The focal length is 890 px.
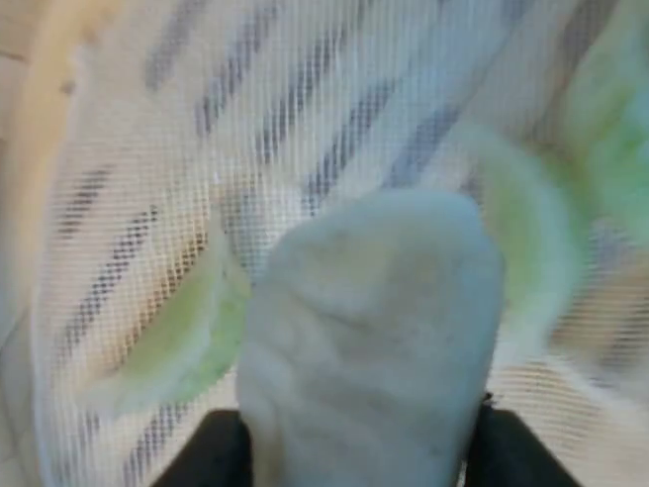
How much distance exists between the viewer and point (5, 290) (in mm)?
191

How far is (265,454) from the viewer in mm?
104

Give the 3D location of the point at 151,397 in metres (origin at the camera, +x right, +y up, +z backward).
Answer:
(-0.035, -0.031, -0.179)

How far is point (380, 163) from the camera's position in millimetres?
169

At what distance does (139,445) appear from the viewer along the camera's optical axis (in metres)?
0.18

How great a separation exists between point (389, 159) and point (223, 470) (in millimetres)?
86

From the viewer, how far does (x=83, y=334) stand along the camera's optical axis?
18.3cm

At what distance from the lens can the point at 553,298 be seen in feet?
0.53

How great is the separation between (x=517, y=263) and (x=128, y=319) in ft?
0.26

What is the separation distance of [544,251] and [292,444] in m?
0.08

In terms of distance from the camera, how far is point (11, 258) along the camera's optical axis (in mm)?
191

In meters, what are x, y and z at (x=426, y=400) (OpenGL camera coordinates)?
(0.011, -0.017, -0.097)

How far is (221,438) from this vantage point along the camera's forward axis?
0.10 metres

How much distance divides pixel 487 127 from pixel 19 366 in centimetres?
10.8

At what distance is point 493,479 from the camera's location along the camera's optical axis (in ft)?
0.32

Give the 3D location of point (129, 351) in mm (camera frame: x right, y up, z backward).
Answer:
(-39, -22, -181)
